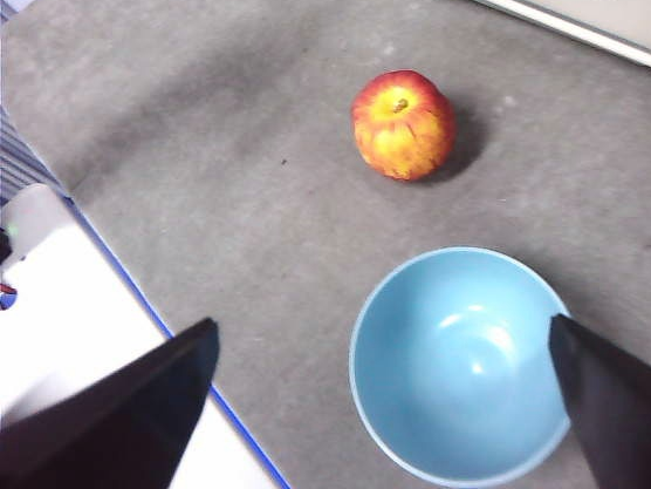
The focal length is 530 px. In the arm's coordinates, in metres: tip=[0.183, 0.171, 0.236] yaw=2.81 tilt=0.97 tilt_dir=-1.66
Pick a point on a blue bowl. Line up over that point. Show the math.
Blue bowl: pixel (457, 388)
Spot straight below the gripper: (496, 447)
Error right in the picture ≈ -0.021 m
Error up in the picture ≈ 0.033 m
Picture right, in the arm's axes = (cos(yaw), sin(yaw)) = (cos(2.81), sin(2.81)) = (-0.946, 0.326)
Picture up, in the arm's axes = (-sin(yaw), cos(yaw)) = (-0.326, -0.946)
Move = error right · picture right + error up · picture up = -0.021 · (-0.946, 0.326) + 0.033 · (-0.326, -0.946) = (0.009, -0.038) m
Goal = tip + move = (0.183, 0.171) + (0.009, -0.038) = (0.192, 0.133) m
Length of the move = √(0.009² + (-0.038)²) = 0.039 m
Already lined up (within 0.02 m)? 0.039 ≥ 0.02, so no
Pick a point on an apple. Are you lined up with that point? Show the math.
Apple: pixel (402, 116)
Spot straight below the gripper: (496, 447)
Error right in the picture ≈ -0.036 m
Error up in the picture ≈ 0.196 m
Picture right, in the arm's axes = (cos(yaw), sin(yaw)) = (cos(2.81), sin(2.81)) = (-0.946, 0.326)
Picture up, in the arm's axes = (-sin(yaw), cos(yaw)) = (-0.326, -0.946)
Move = error right · picture right + error up · picture up = -0.036 · (-0.946, 0.326) + 0.196 · (-0.326, -0.946) = (-0.030, -0.197) m
Goal = tip + move = (0.183, 0.171) + (-0.030, -0.197) = (0.153, -0.026) m
Length of the move = √((-0.030)² + (-0.197)²) = 0.199 m
Lined up (within 0.02 m)? 0.199 ≥ 0.02, so no
